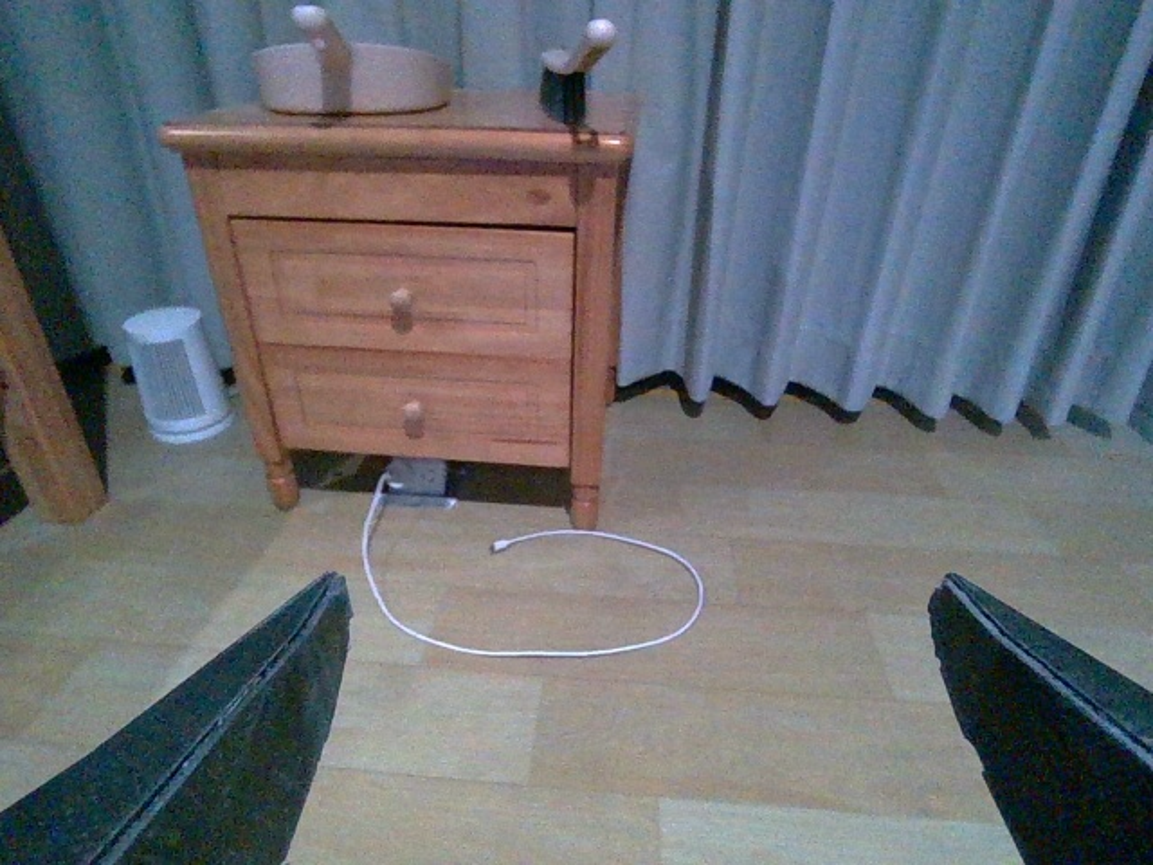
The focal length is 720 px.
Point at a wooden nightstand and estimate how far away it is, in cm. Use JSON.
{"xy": [415, 265], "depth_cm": 79.5}
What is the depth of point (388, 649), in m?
0.804
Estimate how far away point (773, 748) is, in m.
0.710
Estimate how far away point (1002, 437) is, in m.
1.220
